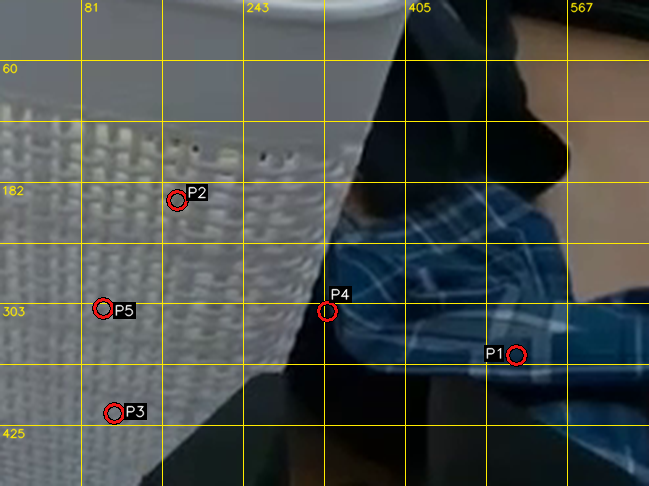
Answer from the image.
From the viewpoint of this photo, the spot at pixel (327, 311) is 11.3 inches away.
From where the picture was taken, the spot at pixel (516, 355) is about 10.2 inches away.
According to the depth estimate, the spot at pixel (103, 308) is 5.6 inches from the camera.
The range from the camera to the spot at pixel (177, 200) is 4.9 inches.
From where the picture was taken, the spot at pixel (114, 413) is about 6.4 inches away.
